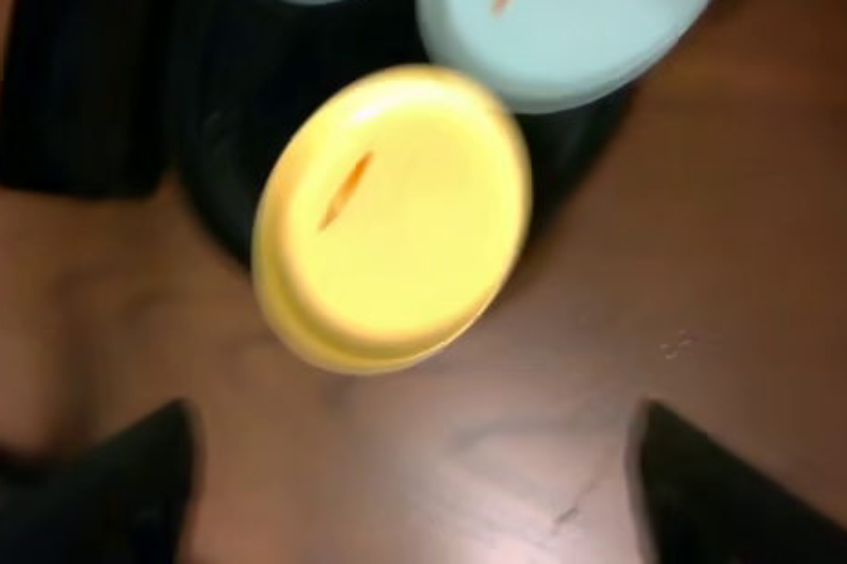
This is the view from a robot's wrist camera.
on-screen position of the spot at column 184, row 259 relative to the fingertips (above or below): above
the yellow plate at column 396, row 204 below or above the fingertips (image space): above
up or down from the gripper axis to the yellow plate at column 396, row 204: down
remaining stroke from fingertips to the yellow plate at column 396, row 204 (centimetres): 28.7
